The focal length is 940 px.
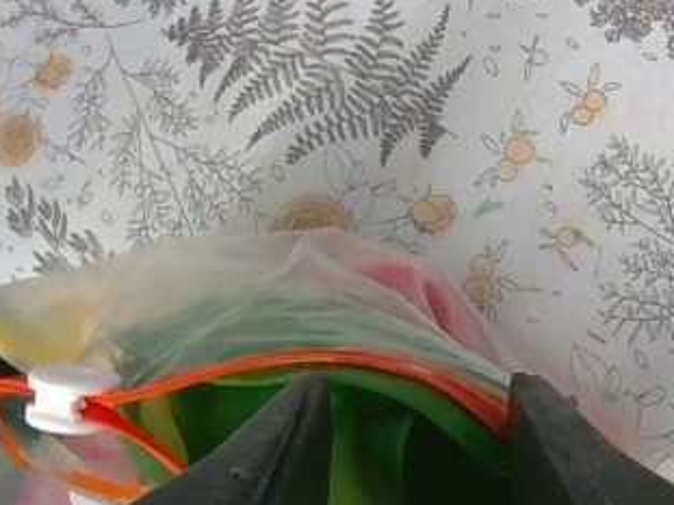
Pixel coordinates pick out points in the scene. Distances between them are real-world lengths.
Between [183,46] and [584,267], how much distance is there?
224 millimetres

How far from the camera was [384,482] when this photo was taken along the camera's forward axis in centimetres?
16.4

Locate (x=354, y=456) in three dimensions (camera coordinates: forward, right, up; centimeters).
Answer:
(16.4, 0.3, -3.6)

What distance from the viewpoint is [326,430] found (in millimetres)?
139

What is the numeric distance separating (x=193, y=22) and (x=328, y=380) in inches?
13.56

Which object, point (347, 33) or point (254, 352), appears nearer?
point (254, 352)

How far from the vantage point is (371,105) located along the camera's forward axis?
1.371 ft

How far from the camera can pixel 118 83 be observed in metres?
0.47

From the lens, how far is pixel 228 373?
0.17 meters

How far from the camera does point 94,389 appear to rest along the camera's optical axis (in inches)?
6.68

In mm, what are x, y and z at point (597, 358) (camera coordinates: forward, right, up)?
(355, 101, -41)

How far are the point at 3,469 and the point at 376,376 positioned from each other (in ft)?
0.34

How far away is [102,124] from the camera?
47.1 centimetres

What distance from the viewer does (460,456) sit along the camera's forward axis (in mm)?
162

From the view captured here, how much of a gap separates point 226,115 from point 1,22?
152mm

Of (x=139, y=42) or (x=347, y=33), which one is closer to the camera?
(x=347, y=33)

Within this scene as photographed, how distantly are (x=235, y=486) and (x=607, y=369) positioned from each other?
280 mm

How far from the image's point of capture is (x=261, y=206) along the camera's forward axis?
0.43 metres

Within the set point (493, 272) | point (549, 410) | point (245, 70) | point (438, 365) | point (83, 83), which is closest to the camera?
point (549, 410)

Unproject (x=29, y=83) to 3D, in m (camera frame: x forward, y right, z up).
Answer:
(0.495, -0.155, 0.086)

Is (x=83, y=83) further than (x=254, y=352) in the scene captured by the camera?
Yes

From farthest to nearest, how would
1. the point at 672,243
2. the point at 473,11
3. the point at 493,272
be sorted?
the point at 473,11 → the point at 493,272 → the point at 672,243

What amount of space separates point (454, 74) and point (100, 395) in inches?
10.82
